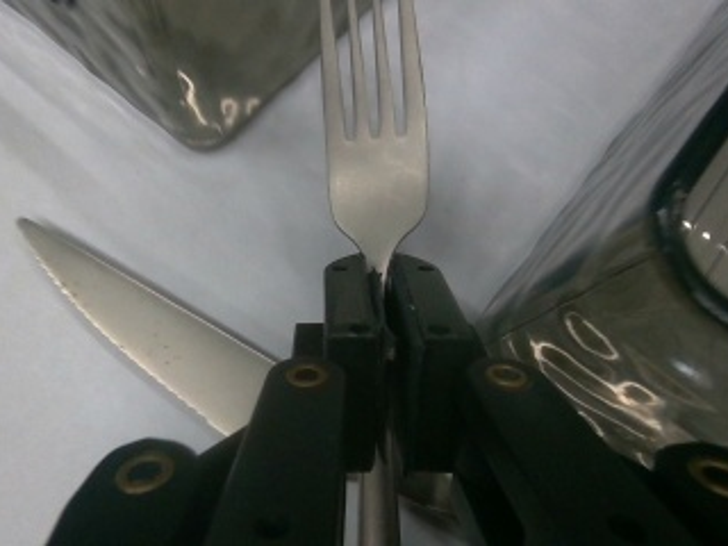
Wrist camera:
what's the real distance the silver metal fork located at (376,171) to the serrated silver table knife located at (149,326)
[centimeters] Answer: About 6.9 centimeters.
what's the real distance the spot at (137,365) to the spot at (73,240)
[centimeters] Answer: About 3.9 centimeters.
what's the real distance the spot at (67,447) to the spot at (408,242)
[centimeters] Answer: About 10.0 centimeters.
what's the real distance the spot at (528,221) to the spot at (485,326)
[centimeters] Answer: About 4.8 centimeters.
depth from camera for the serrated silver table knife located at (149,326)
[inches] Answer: About 4.8 inches.
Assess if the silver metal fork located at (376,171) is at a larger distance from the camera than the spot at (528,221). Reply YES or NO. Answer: NO.
